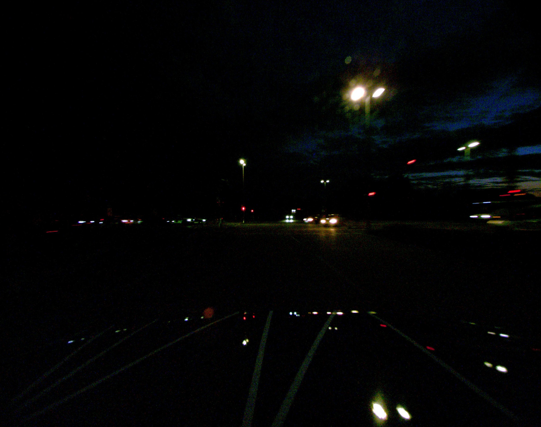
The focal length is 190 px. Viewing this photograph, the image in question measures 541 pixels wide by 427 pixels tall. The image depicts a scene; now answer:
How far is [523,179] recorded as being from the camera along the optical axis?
16108 millimetres

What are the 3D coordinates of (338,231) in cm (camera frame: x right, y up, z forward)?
(588, -141, 1660)

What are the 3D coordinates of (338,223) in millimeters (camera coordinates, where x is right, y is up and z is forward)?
(7887, -909, 22260)

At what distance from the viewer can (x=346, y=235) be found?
13.7 m

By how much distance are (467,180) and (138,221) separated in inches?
1982

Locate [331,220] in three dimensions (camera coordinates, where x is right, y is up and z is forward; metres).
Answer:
(7.12, -0.52, 22.46)

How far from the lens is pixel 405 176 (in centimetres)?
5224

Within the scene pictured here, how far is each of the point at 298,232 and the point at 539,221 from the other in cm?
1240

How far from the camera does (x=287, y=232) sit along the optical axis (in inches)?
641

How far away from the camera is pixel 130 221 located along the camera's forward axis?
1063 inches

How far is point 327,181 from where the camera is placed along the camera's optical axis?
50573 mm

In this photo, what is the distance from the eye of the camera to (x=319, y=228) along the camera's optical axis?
20.3 m

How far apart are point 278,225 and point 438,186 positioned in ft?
97.3

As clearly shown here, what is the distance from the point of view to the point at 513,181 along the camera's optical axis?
16.5 metres

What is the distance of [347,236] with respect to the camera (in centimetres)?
1291
